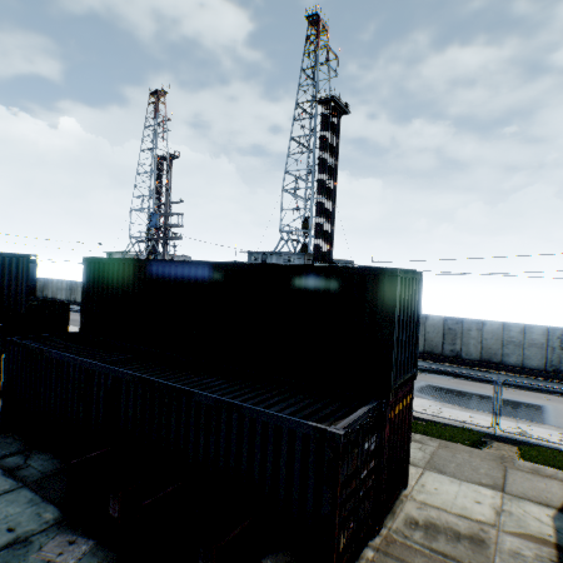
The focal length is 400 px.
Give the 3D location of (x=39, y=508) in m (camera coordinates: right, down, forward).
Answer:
(-5.61, 5.23, 8.95)

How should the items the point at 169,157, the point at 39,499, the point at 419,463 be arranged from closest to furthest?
the point at 39,499
the point at 419,463
the point at 169,157

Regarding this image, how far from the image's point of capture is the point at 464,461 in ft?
44.2

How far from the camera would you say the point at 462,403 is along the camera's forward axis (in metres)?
20.8

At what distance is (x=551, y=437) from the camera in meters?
16.3

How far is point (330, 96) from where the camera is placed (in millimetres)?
43268

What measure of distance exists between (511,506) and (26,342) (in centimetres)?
1549

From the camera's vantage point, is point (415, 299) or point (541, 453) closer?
point (415, 299)

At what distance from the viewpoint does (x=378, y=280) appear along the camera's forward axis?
9.51 m

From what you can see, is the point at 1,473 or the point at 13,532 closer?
the point at 13,532

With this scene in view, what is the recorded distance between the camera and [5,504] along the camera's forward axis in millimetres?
8970

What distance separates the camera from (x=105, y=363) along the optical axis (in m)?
11.1

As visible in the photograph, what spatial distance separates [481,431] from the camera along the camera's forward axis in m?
16.4

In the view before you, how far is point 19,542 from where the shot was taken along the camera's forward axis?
782 cm

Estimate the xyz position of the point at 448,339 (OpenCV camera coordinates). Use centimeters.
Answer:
(1190, 416, 2972)

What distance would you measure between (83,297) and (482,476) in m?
15.1

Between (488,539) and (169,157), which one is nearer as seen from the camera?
(488,539)

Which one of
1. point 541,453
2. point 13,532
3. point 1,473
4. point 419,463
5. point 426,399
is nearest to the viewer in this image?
point 13,532

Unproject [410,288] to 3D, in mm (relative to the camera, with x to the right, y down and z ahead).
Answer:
(3245, 162, 10408)

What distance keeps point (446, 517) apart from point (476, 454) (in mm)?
4679

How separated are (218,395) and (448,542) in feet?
19.8

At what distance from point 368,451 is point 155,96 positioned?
235 ft

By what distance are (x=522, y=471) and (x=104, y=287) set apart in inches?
608
